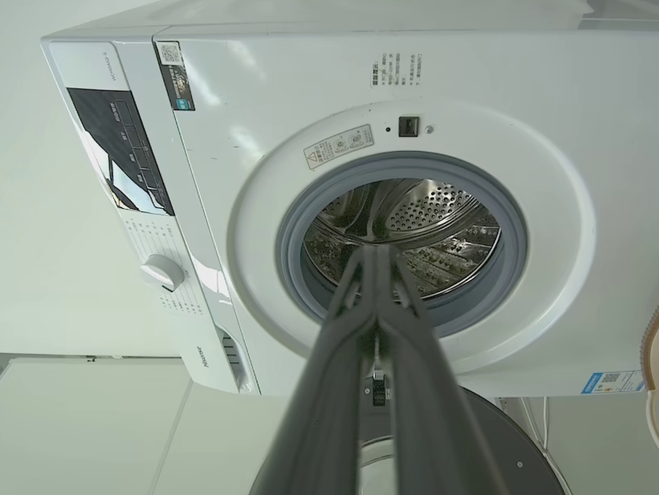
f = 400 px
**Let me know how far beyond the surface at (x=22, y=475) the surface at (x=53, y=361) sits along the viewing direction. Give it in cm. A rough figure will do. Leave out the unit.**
37

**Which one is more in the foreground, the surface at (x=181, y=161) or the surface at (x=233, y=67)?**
surface at (x=233, y=67)

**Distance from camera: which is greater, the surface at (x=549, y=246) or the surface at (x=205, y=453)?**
surface at (x=205, y=453)

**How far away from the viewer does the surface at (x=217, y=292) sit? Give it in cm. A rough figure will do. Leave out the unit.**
59

